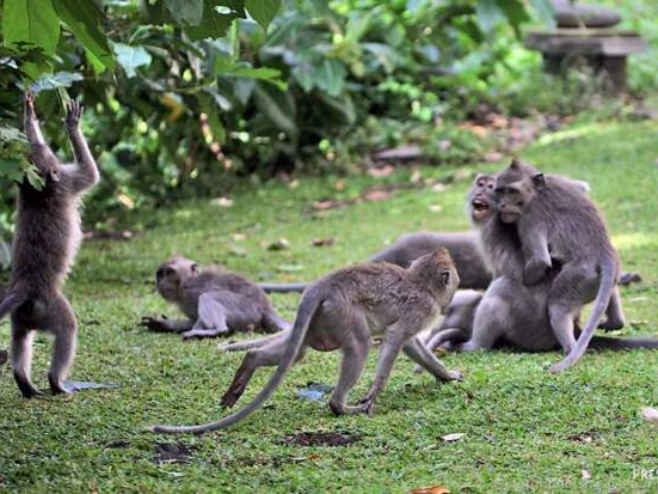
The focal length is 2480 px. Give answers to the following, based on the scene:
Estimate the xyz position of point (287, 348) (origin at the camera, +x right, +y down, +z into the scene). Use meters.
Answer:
(-0.19, 0.46, 11.35)

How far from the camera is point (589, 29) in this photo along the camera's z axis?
34.3 metres

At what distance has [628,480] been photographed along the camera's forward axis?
9.48 meters

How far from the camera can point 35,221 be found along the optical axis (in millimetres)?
13201

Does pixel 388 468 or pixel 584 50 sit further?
pixel 584 50

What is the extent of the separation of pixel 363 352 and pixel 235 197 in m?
16.0

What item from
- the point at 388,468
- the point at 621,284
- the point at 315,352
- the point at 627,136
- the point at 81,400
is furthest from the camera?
the point at 627,136

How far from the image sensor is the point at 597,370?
1332 centimetres

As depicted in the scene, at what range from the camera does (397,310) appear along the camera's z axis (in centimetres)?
1214

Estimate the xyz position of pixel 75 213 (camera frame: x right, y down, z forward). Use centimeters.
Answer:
(-140, -18, 1372)

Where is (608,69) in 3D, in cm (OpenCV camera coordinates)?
(379, -240, 3364)

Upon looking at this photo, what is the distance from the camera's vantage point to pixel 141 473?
390 inches

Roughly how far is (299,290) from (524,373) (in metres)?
5.93

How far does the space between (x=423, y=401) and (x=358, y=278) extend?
752 millimetres

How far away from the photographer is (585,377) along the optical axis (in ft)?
42.3

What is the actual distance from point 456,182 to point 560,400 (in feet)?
50.9

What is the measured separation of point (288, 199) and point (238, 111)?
188 cm

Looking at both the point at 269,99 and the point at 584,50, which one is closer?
the point at 269,99

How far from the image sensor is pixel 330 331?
1170 centimetres

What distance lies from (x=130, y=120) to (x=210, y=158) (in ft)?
13.2

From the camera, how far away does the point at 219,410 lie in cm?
1199

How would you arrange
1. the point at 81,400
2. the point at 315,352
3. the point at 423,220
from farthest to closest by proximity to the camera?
the point at 423,220, the point at 315,352, the point at 81,400
